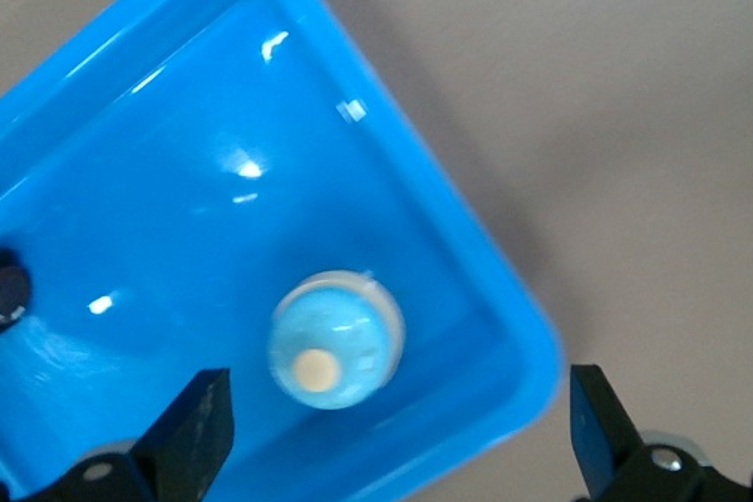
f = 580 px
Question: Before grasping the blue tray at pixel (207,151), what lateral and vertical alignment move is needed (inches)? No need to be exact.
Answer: left by 4, up by 2

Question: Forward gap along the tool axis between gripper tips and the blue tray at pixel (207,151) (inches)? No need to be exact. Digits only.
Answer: 5

